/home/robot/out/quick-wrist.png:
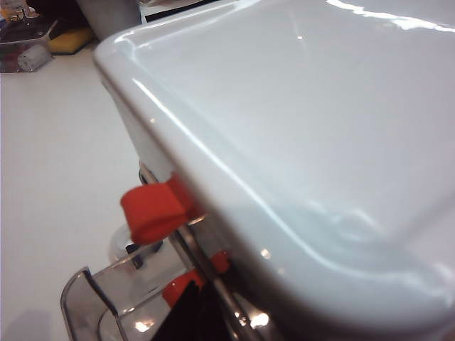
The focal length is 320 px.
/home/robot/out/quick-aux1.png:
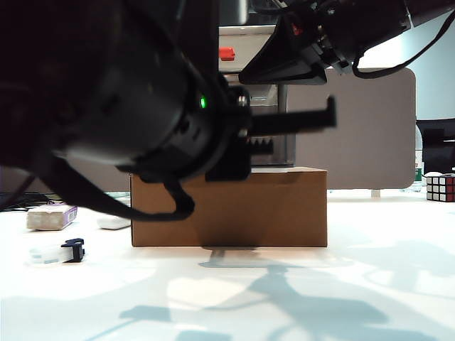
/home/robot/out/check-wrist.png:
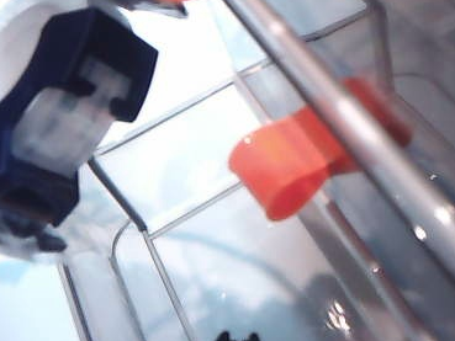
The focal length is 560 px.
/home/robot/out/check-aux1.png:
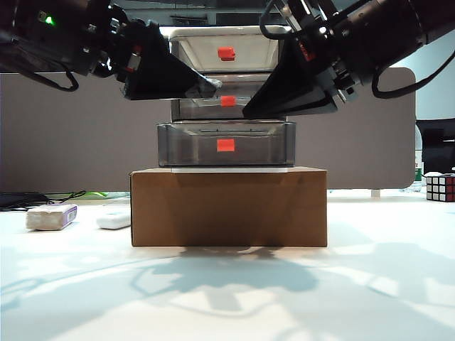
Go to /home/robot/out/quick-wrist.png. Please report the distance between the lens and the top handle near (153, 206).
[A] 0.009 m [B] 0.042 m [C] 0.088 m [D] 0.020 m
[C] 0.088 m
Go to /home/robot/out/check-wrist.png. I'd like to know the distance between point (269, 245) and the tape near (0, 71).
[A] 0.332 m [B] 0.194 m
[B] 0.194 m
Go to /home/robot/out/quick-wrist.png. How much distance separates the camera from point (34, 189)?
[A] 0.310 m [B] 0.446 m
[B] 0.446 m
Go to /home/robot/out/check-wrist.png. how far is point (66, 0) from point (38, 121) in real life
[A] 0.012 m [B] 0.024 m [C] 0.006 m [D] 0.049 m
[B] 0.024 m
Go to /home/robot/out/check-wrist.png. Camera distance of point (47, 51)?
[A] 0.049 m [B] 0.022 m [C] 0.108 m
[C] 0.108 m
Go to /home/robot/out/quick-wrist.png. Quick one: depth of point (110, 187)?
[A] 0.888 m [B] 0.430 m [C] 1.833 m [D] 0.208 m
[B] 0.430 m
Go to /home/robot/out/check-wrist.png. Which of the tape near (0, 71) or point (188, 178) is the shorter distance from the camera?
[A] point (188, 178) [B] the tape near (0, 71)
[B] the tape near (0, 71)
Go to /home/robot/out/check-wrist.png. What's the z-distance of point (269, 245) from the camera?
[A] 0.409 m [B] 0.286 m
[B] 0.286 m
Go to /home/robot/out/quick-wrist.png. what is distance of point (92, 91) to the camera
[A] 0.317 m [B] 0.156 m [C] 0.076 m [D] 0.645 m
[D] 0.645 m
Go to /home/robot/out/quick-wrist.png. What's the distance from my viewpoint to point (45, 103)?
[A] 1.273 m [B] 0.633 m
[B] 0.633 m
